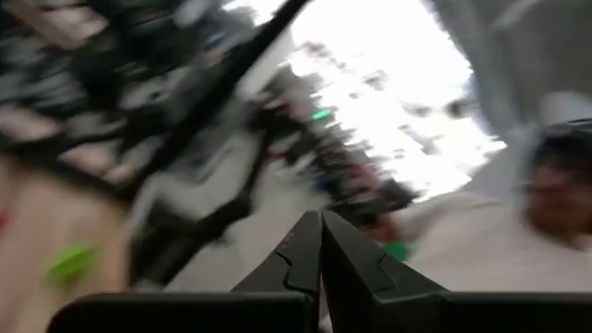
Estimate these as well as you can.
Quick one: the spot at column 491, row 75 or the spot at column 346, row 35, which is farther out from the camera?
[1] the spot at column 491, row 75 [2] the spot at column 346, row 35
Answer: 2
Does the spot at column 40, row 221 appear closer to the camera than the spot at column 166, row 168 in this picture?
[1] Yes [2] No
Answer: 1
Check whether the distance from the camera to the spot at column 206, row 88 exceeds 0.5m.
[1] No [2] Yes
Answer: 2
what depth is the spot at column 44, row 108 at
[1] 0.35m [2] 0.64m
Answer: 2
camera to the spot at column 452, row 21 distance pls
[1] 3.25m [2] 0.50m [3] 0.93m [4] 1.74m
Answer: 1
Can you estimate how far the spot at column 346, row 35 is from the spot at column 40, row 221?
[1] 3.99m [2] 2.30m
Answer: 1
